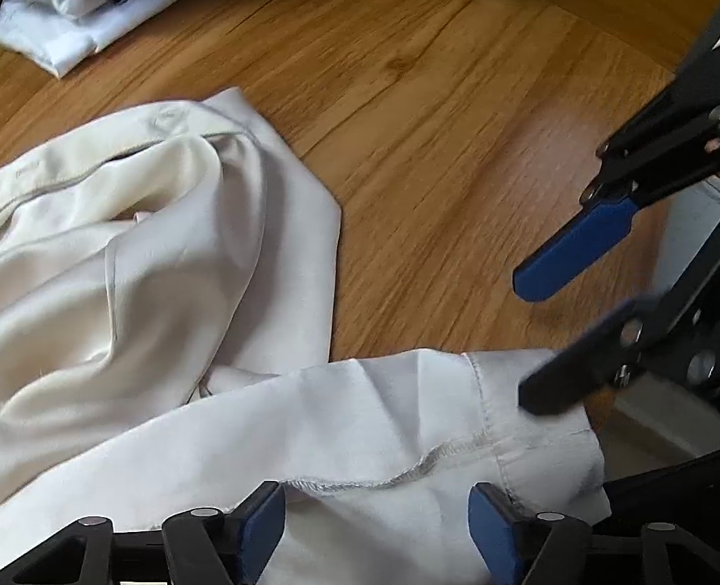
Find the depth of the surface at 185,231. Tell me briefly. Estimated at 173mm.
Relative to the camera, is the surface at 55,130 nearer than the surface at 642,66? yes
Estimate the distance that separates the surface at 402,13 and the surface at 255,285. Tell me briefly. I get 255mm.
Give the depth of the surface at 185,87 relative to the camera. Tell me briefly. 288mm, roughly.
What depth does the camera see the surface at 37,244 at? Tell me briefly. Close to 190mm.
Tell me how far into the scene the surface at 402,13 sits, measured from the camera. Tell me briefly. It's roughly 342mm from the lens.
Camera distance of the surface at 255,285? Tell me briefly. About 213mm.
